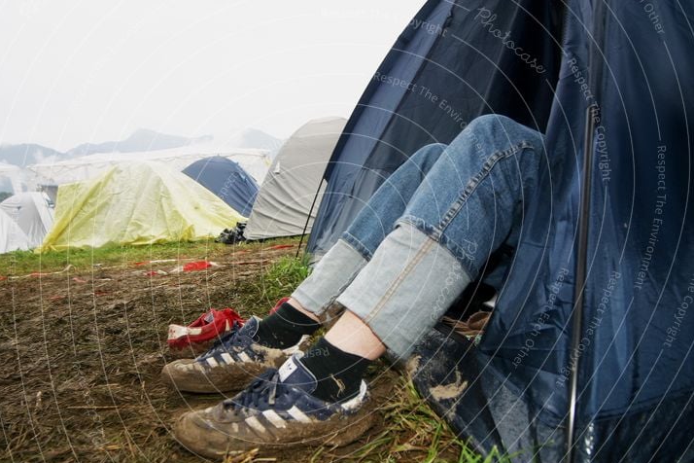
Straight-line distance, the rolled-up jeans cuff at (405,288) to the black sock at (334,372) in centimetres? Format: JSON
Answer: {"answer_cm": 14.0}
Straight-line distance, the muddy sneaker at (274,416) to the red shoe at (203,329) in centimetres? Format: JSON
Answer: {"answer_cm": 34.1}
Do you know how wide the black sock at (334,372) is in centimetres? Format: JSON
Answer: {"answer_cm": 8.0}
